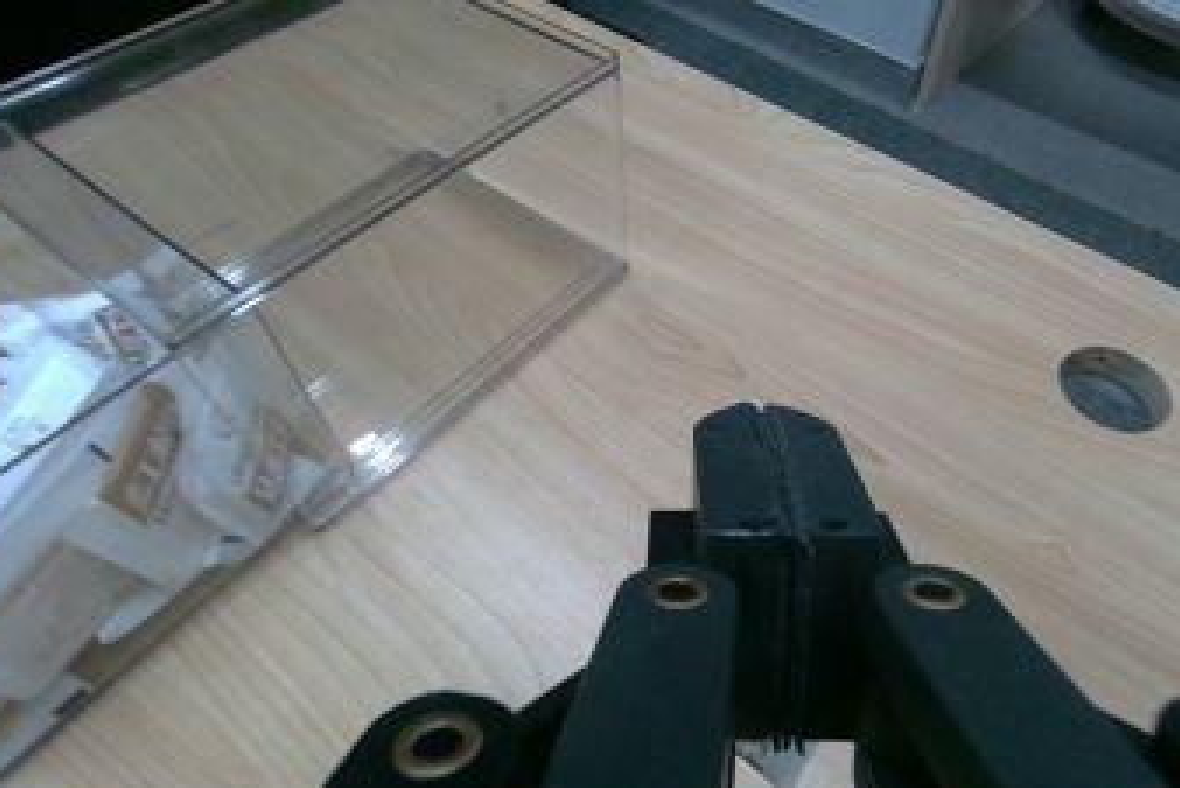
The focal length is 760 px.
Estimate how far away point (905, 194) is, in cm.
42.3
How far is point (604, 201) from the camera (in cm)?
33.3
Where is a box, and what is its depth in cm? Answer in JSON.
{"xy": [159, 239], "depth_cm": 23.1}
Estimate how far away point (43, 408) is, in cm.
24.8
